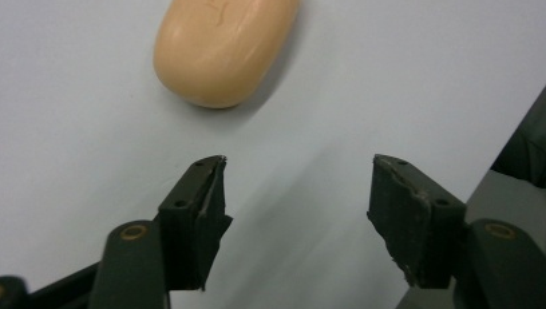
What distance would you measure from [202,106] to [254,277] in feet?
0.263

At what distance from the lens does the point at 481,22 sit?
0.154 m

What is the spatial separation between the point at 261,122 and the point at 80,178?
0.091 m

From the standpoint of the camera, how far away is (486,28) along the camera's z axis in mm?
153

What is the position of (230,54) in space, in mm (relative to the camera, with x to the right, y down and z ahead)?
(-18, -42, 122)

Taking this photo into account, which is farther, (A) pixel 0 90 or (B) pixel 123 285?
(A) pixel 0 90

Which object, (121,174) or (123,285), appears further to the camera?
(121,174)

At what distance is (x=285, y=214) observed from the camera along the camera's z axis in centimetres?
13.3

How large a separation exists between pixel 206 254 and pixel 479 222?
67mm

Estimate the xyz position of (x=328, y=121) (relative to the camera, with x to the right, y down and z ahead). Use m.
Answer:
(0.027, -0.017, 0.144)

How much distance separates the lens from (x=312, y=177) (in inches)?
5.40

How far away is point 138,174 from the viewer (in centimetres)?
14.0

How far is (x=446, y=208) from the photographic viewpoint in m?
0.066

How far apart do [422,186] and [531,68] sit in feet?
0.421

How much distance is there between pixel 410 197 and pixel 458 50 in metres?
0.118

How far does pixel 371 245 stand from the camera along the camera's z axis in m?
0.129

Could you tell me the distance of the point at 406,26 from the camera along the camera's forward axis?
0.155 m

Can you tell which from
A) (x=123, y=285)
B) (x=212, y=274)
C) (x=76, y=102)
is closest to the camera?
(x=123, y=285)

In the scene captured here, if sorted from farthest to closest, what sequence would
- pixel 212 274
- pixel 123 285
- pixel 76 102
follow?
pixel 76 102 → pixel 212 274 → pixel 123 285

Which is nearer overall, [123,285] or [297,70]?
[123,285]

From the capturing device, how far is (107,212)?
136mm

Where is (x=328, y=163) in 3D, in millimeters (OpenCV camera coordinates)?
(27, 4, 138)
